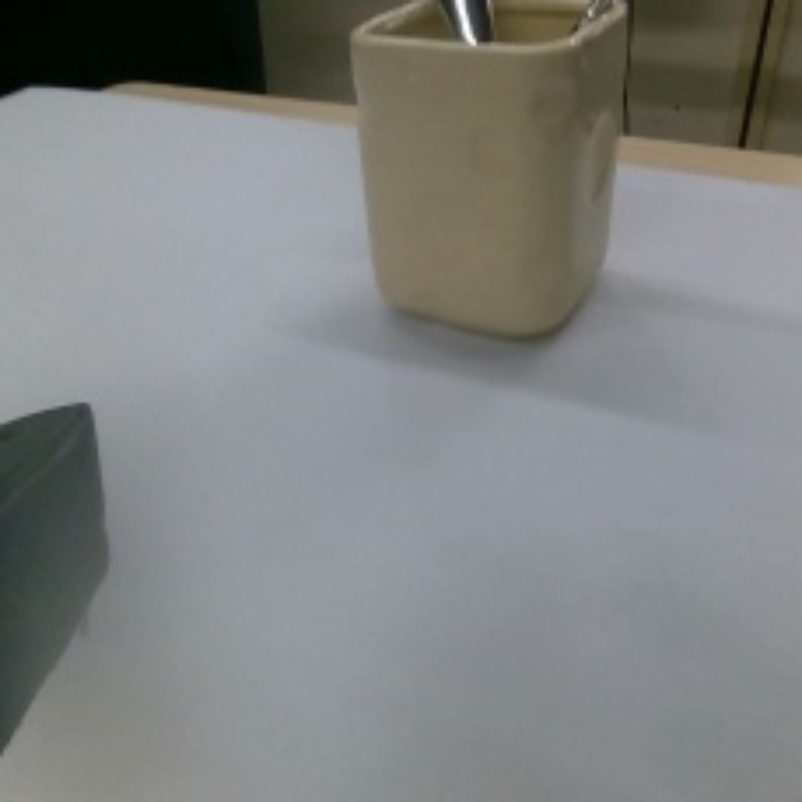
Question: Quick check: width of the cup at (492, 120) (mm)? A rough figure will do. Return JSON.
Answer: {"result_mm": 94}

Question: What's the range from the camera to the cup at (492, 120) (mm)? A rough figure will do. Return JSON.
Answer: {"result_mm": 240}

